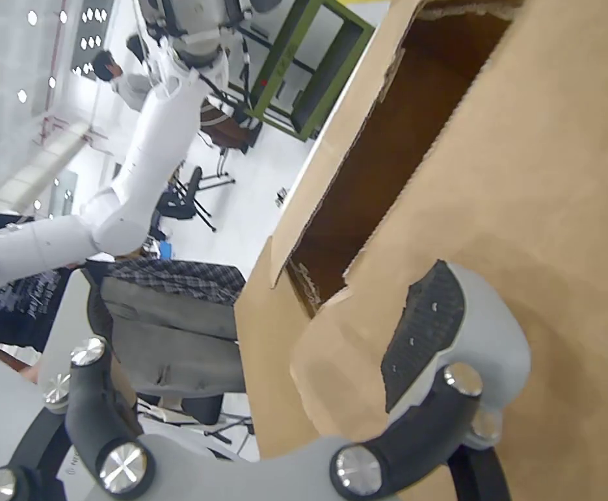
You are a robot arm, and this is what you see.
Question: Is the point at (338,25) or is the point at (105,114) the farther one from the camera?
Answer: point at (105,114)

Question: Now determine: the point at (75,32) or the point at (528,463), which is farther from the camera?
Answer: point at (75,32)

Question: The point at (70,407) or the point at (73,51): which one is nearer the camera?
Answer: point at (70,407)

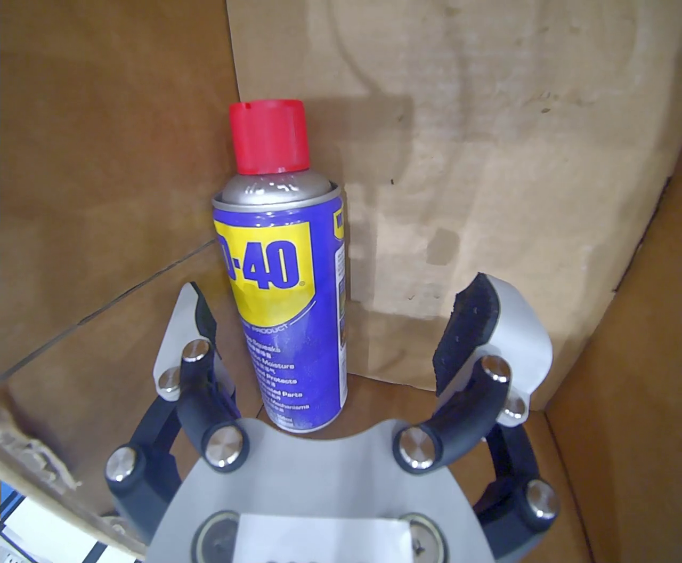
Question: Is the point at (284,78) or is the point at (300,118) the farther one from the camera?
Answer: point at (284,78)

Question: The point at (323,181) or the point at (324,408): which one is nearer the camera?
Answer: point at (323,181)

